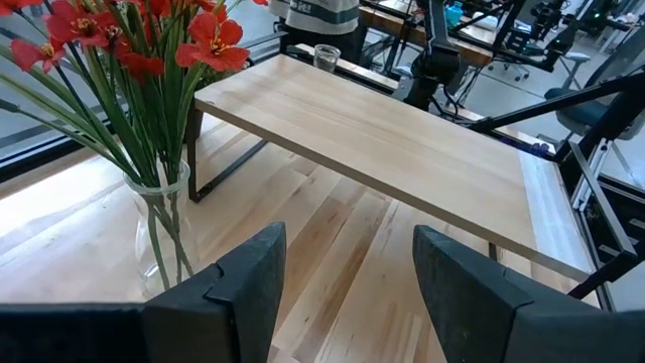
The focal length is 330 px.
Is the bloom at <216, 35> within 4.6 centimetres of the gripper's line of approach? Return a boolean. false
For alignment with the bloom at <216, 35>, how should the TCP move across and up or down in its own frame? 6.7 centimetres to the left and 7.0 centimetres up
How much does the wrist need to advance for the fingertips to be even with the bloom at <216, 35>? 8.8 centimetres
